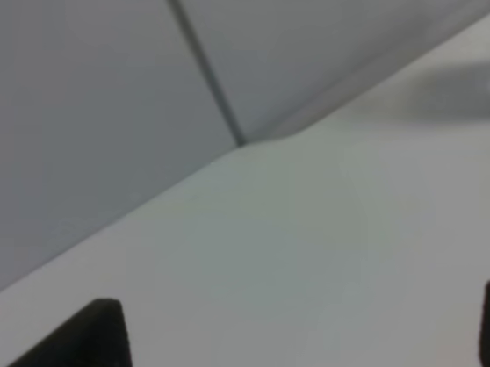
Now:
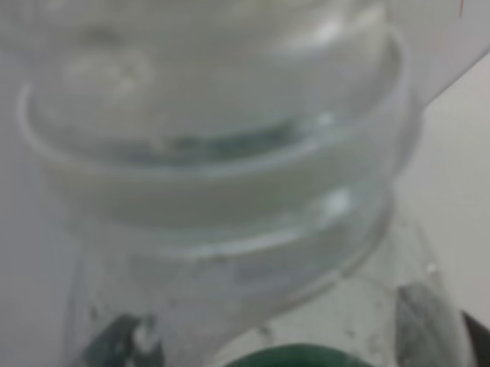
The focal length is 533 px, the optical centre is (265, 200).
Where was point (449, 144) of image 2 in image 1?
out of view
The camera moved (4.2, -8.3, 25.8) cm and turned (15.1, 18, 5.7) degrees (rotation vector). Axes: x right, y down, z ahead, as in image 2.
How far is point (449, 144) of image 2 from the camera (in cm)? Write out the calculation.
Match in image 1: out of view, so can't triangulate
Estimated depth ≈ 27.7 cm
